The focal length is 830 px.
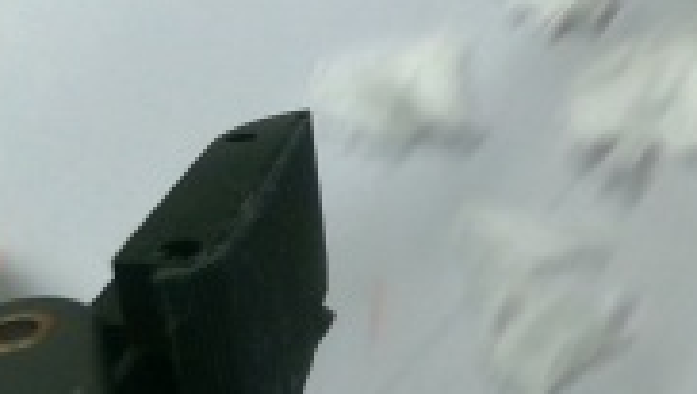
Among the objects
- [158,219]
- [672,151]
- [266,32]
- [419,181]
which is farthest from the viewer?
[266,32]

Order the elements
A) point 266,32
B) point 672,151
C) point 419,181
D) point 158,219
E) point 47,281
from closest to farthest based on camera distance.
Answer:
point 158,219 < point 672,151 < point 419,181 < point 47,281 < point 266,32

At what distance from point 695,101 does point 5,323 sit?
207 millimetres

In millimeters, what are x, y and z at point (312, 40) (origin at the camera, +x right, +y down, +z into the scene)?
(-11, -55, 307)

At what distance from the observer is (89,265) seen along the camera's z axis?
288 millimetres

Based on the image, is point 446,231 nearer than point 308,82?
Yes

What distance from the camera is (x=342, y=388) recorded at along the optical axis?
0.769ft

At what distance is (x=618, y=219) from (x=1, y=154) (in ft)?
0.722

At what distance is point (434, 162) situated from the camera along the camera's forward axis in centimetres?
26.3

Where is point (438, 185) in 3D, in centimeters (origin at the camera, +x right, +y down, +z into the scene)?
(2.8, -0.4, 25.8)

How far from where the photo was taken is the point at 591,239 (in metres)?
0.230

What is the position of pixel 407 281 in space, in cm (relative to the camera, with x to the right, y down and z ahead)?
(1.8, 2.5, 24.5)

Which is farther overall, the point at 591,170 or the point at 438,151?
the point at 438,151

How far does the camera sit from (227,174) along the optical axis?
0.098 meters

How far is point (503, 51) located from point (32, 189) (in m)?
0.168

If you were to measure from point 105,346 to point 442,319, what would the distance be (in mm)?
159

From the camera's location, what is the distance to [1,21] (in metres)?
0.366

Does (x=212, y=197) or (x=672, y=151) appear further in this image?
(x=672, y=151)

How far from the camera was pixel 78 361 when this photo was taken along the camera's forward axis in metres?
0.077

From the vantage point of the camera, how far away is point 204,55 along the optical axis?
1.050ft

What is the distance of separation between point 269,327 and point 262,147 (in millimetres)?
23

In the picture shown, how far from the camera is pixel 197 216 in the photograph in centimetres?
8.9

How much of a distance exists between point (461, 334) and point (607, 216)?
54 mm
